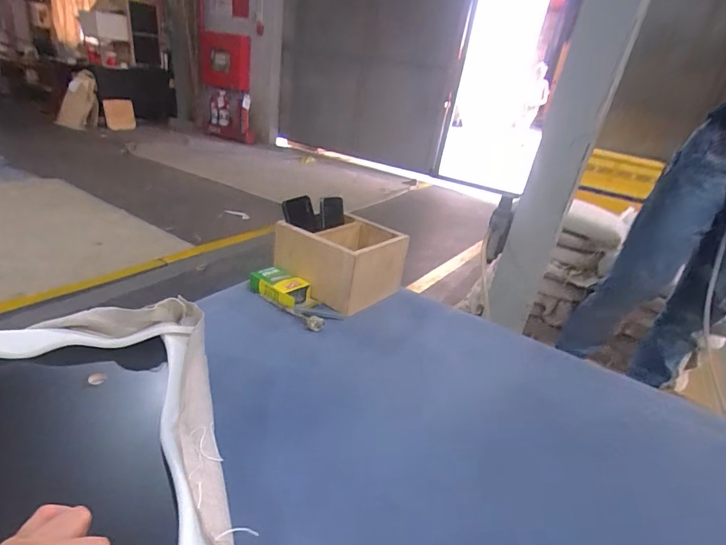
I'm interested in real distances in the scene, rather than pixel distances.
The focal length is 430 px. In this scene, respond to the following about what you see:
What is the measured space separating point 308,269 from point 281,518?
1.700 ft

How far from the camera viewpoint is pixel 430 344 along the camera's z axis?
0.761 meters

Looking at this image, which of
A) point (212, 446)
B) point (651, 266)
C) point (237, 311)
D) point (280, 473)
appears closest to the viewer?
point (212, 446)

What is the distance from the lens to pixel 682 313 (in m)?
1.349

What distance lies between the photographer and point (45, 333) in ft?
1.766

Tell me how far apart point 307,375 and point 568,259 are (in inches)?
63.34

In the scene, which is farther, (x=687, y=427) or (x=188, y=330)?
(x=687, y=427)

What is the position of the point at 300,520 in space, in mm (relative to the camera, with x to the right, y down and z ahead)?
(-70, 273, 447)

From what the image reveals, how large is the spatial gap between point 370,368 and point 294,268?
317 millimetres

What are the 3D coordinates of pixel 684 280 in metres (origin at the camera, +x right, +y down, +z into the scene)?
(0.913, 0.032, 1.315)

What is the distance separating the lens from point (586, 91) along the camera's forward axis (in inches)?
44.32

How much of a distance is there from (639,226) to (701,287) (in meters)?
0.277

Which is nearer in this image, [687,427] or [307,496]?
[307,496]

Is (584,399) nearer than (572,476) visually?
No

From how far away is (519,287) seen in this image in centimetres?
145.8

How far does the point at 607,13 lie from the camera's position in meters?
1.064

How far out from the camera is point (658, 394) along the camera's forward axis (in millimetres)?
752

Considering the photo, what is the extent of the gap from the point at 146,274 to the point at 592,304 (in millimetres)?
2215

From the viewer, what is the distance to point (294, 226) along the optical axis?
87.7 centimetres

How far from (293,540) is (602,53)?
1185mm

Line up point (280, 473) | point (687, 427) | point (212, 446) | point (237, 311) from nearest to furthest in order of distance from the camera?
1. point (212, 446)
2. point (280, 473)
3. point (687, 427)
4. point (237, 311)

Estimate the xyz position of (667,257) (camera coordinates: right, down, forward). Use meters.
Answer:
(0.775, -0.030, 1.178)

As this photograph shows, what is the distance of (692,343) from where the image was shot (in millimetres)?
1392
